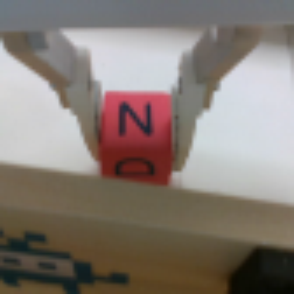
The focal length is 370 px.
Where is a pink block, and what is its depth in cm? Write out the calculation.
Position in the image: (138, 134)
Opposite edges: (103, 138), (169, 138)
Span in pixels = 169 - 103 = 66 px
Actual span ≈ 3.6 cm
Distance = focal length · actual span / span in pixels = 370 · 3.6 / 66 = 20.2 cm
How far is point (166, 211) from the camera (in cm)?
12.2
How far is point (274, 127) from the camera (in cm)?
23.5
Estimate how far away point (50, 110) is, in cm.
23.0
